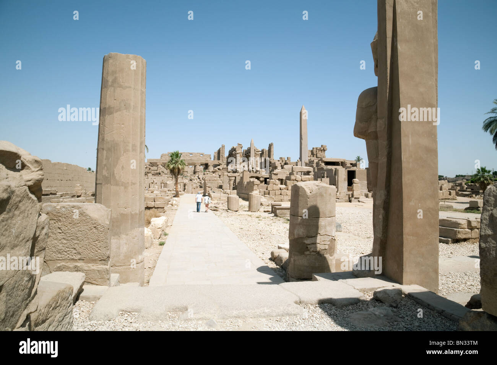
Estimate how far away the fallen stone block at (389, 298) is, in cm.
353.7
